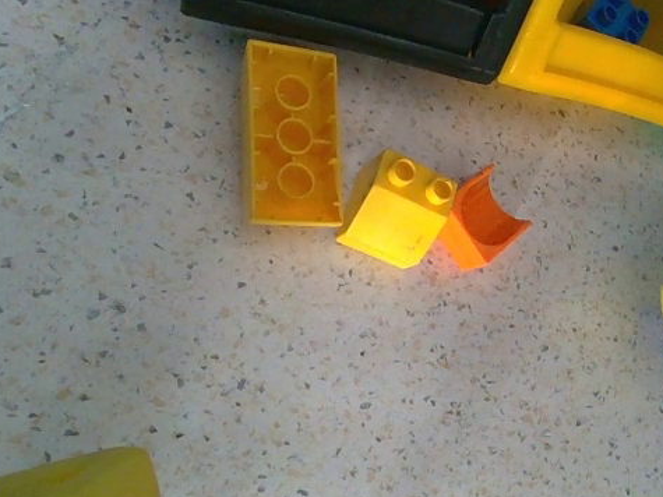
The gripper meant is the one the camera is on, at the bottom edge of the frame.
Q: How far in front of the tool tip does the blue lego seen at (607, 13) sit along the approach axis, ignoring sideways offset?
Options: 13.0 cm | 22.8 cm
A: 22.8 cm
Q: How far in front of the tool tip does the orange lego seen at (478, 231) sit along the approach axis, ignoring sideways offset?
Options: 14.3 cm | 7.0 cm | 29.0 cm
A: 14.3 cm
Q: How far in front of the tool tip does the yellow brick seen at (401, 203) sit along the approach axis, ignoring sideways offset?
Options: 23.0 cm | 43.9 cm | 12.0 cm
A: 12.0 cm
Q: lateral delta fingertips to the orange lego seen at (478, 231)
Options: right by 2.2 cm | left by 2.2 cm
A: right by 2.2 cm
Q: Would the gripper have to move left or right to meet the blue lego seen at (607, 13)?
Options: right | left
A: right
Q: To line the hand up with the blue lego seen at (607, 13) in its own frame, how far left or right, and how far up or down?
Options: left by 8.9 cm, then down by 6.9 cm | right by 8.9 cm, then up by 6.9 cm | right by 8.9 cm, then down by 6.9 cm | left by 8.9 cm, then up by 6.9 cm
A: right by 8.9 cm, then up by 6.9 cm
